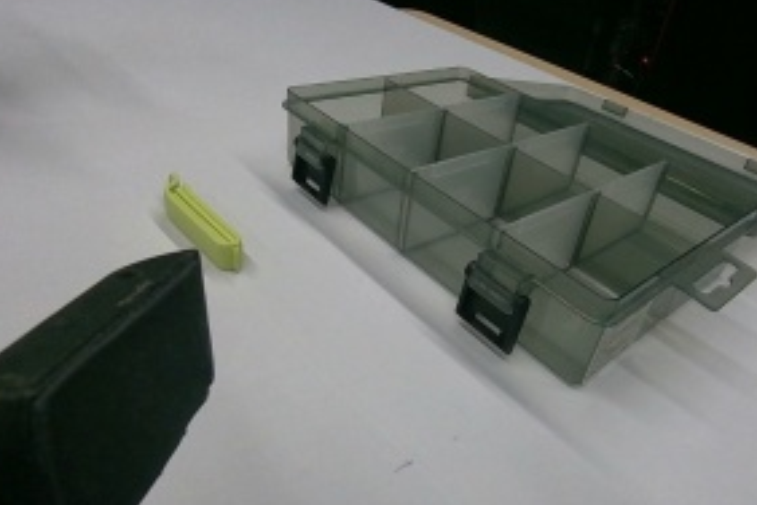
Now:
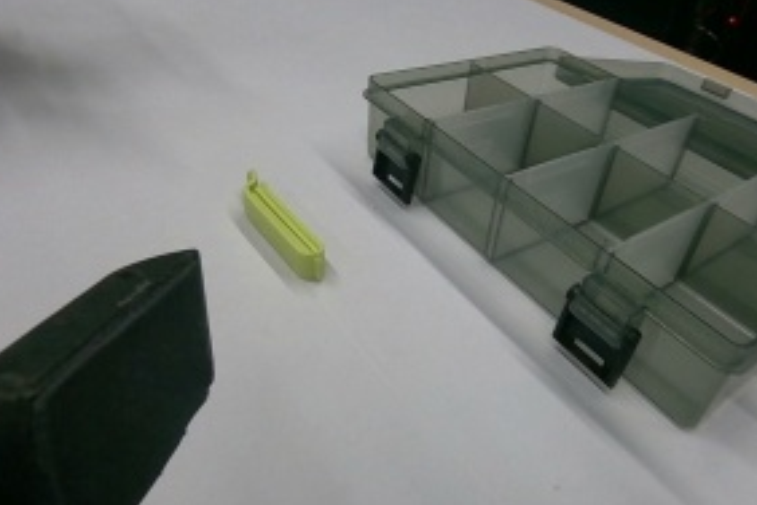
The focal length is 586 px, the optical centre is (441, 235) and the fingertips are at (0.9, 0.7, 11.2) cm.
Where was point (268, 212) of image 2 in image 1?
[188, 210]
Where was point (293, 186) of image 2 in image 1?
[214, 189]
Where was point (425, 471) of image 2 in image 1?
[334, 429]
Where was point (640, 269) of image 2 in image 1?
[531, 246]
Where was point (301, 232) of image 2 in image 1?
[220, 226]
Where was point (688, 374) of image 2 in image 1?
[571, 333]
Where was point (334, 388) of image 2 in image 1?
[249, 362]
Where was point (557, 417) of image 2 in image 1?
[458, 381]
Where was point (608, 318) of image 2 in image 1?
[502, 288]
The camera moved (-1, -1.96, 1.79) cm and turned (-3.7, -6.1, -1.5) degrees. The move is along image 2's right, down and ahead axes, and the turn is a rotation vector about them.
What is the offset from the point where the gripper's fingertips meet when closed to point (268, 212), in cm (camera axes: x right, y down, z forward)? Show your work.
In image 1: (188, 210)
Lens distortion: small
With the camera's turn undone = (188, 210) rotated by (3.7, 6.1, 1.5) degrees = (259, 168)
Shift in y = 168 - 212 = -44 px
Pixels from centre = 168 - 235 = -67 px
Depth = (focal length · move down - pixels from centre · move ahead) / shift = (586 · (-1.96) - (-67) · 1.79) / (-44) = (-1148.56 - (-119.93)) / (-44) = -1028.63 / (-44) = 23.4 cm
Right of the camera = (x - centre x) · depth / focal length = (268 - 441) · 23.4 / 586 = -6.9 cm
Down from the camera = (y - centre y) · depth / focal length = (212 - 235) · 23.4 / 586 = -0.9 cm
From the fingertips = (right, down, depth) - fingertips = (-6.9, -0.9, 23.4) - (0.9, 0.7, 11.2) = (-7.8, -1.6, 12.2) cm
Between the fingers? no
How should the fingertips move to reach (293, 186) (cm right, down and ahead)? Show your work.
In image 1: (214, 189)
Lens distortion: small
With the camera's turn undone = (214, 189) rotated by (3.7, 6.1, 1.5) degrees = (284, 148)
Shift in y = 148 - 186 = -38 px
Pixels from centre = 148 - 235 = -87 px
Depth = (focal length · move down - pixels from centre · move ahead) / shift = (586 · (-1.96) - (-87) · 1.79) / (-38) = (-1148.56 - (-155.73)) / (-38) = -992.83 / (-38) = 26.1 cm
Right of the camera = (x - centre x) · depth / focal length = (293 - 441) · 26.1 / 586 = -6.6 cm
Down from the camera = (y - centre y) · depth / focal length = (186 - 235) · 26.1 / 586 = -2.2 cm
From the fingertips = (right, down, depth) - fingertips = (-6.6, -2.2, 26.1) - (0.9, 0.7, 11.2) = (-7.5, -2.9, 14.9) cm
Between the fingers? no
